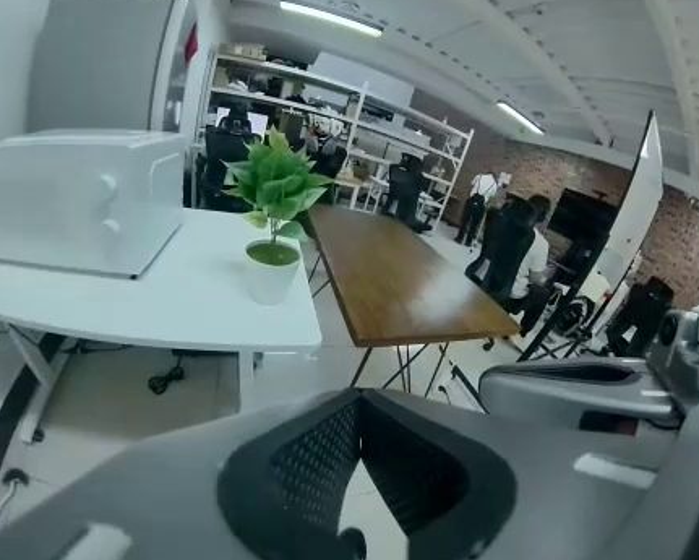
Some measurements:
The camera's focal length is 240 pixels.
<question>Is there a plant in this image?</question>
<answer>Yes</answer>
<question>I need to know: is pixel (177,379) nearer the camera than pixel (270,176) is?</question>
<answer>No</answer>
